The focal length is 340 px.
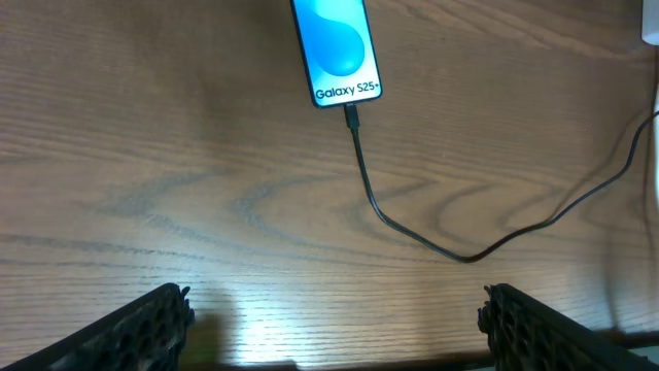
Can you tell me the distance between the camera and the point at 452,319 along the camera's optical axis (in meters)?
0.383

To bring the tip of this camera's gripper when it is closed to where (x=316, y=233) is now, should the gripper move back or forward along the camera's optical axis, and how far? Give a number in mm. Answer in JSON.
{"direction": "forward", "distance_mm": 241}

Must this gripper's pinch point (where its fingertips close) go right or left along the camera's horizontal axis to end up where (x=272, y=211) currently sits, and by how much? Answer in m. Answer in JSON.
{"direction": "left", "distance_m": 0.057}

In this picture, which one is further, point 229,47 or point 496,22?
point 496,22

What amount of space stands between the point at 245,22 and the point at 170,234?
0.209 metres

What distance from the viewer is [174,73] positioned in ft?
0.979

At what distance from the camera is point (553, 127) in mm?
428

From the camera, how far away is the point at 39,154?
0.883ft

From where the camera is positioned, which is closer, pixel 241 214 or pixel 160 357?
pixel 160 357

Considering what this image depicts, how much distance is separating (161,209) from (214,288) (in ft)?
0.282

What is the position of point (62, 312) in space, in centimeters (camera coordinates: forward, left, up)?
(27.4, 22.3, -10.5)

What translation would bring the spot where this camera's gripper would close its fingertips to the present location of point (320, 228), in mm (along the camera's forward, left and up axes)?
(242, 10, -8)

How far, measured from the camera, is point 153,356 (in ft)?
0.278

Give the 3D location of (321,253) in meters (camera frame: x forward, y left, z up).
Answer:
(0.338, 0.010, -0.067)

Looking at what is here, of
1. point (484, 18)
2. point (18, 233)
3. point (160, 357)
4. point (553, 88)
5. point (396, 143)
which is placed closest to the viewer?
point (160, 357)

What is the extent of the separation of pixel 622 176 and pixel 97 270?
63.9cm

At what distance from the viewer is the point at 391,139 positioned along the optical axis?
0.361 metres

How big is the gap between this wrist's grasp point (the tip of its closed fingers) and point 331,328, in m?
0.270

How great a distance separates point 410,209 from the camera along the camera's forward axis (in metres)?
0.367

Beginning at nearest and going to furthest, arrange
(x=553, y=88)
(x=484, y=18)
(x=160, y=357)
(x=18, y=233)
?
(x=160, y=357) → (x=18, y=233) → (x=484, y=18) → (x=553, y=88)

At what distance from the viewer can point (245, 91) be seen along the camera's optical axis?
316 mm

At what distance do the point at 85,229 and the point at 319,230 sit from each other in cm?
20.3

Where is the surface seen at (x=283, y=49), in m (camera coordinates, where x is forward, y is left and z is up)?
(0.327, 0.047, 0.133)

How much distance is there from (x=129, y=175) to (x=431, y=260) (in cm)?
31.4

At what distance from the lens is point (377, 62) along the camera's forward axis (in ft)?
1.168

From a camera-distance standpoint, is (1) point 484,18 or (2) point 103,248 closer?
(2) point 103,248

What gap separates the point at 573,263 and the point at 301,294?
1.195 ft
